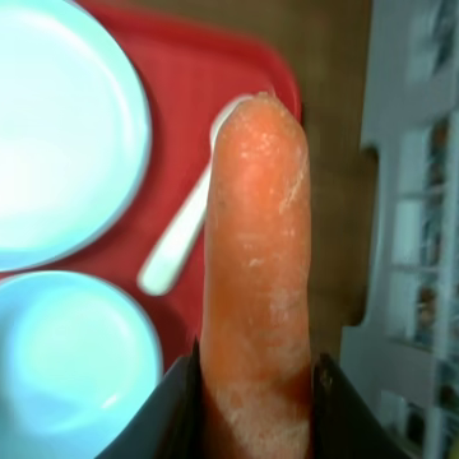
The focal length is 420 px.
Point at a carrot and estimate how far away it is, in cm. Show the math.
Pixel: (254, 343)
Edges: (205, 276), (307, 276)
Apparent span = 307 - 205 = 102 px
Actual span ≈ 2.1 cm
Depth = focal length · actual span / apparent span = 420 · 2.1 / 102 = 8.6 cm
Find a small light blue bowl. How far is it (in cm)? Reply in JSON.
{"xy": [38, 375], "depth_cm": 26.6}
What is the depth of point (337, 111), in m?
0.353
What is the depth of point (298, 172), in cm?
8.8
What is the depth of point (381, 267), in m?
0.308
